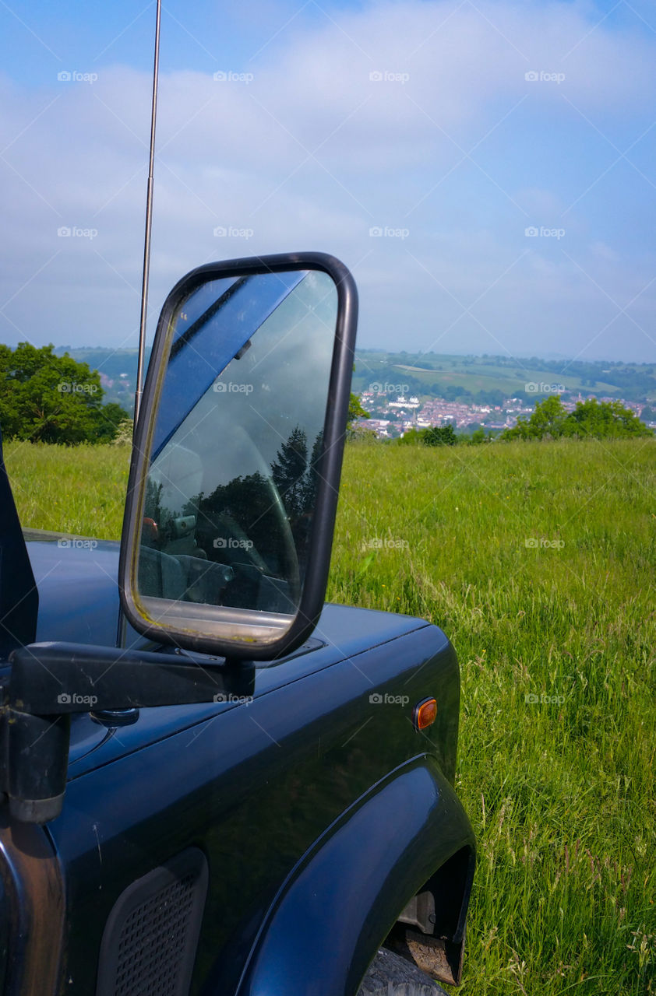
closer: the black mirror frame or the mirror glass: the black mirror frame
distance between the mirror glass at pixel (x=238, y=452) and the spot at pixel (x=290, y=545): 0.084 m
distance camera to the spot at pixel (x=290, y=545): 0.652 m
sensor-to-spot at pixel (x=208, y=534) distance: 0.686 m
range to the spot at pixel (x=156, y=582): 0.677 m
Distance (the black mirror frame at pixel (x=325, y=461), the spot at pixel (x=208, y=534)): 0.120 m
